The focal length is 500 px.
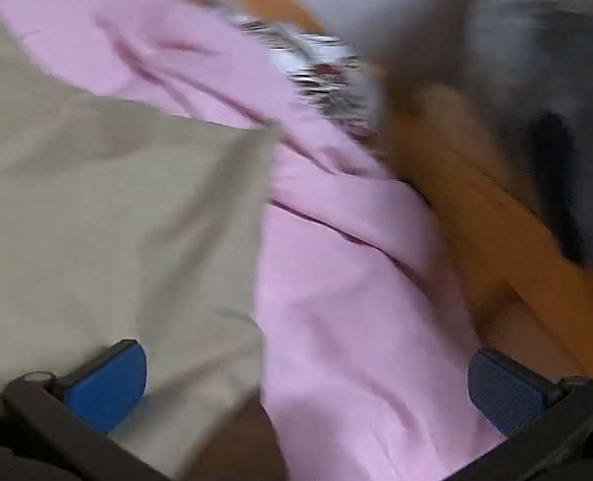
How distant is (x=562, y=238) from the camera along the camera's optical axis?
10.65 inches

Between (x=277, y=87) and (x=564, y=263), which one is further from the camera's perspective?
(x=277, y=87)

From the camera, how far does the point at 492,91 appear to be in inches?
15.21

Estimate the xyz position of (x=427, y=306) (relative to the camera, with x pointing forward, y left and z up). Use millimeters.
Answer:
(328, -88, -45)

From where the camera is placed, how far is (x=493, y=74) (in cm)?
38.8

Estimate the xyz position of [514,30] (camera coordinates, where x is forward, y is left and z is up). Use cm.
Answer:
(36.5, -18.2, 17.5)

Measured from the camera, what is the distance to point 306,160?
32.6 cm

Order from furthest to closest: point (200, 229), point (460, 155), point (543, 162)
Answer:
point (460, 155)
point (543, 162)
point (200, 229)

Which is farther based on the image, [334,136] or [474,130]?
[474,130]

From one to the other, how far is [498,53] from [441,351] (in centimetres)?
26.1

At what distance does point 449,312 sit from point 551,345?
3.05 inches

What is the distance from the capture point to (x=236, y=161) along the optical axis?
0.253 m

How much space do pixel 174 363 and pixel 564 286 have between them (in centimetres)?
26.8

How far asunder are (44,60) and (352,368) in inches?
9.95

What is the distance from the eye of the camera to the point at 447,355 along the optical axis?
288 millimetres

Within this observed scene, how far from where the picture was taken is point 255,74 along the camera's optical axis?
1.135 ft

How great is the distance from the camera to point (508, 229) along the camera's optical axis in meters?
0.366

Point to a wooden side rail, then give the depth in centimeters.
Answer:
(505, 221), 37.3 centimeters

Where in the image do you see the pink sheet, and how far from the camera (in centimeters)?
(342,301), 28.8 centimeters
